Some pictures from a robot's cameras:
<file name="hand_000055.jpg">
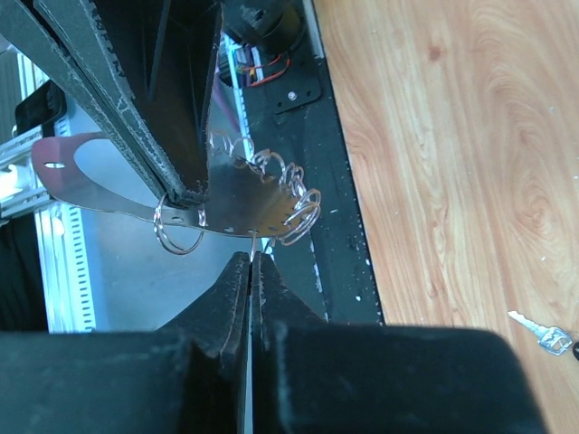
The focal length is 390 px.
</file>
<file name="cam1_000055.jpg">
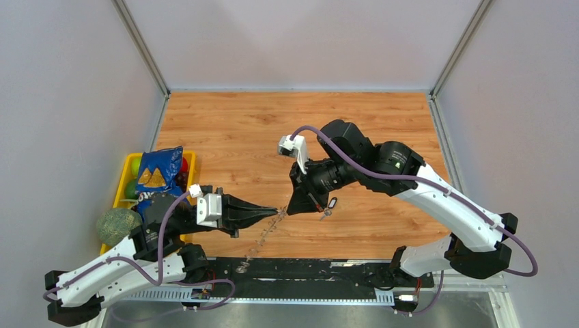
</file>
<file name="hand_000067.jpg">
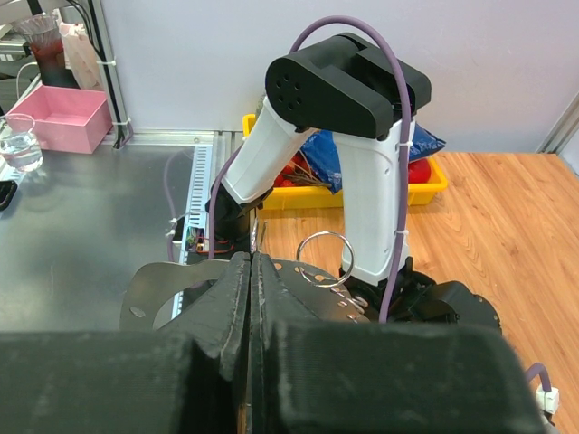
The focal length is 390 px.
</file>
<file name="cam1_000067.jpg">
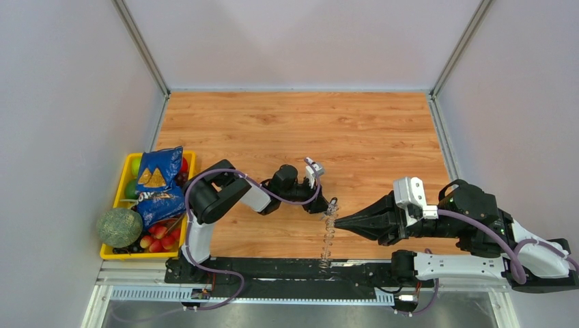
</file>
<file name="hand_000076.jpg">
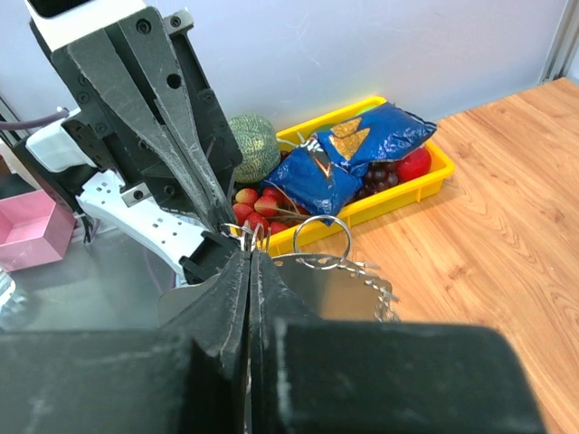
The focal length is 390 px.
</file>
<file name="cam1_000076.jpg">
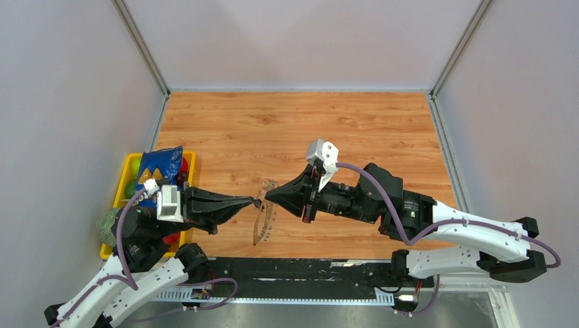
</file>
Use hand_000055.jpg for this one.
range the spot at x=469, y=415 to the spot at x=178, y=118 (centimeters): 12.0
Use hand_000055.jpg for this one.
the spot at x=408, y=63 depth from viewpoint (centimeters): 44.9
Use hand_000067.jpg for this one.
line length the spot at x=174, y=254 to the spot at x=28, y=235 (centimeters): 26.3
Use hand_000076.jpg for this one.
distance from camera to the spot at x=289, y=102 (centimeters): 73.8
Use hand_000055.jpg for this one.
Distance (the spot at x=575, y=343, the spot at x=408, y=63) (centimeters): 32.4
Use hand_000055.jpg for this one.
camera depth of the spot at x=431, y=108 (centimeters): 43.9
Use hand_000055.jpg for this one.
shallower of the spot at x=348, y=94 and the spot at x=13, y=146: spot at x=348, y=94
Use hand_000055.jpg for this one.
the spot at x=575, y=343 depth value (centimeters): 38.3
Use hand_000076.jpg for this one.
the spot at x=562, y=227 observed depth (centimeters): 60.6
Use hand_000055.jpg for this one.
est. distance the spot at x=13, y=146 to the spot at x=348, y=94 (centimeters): 63.6
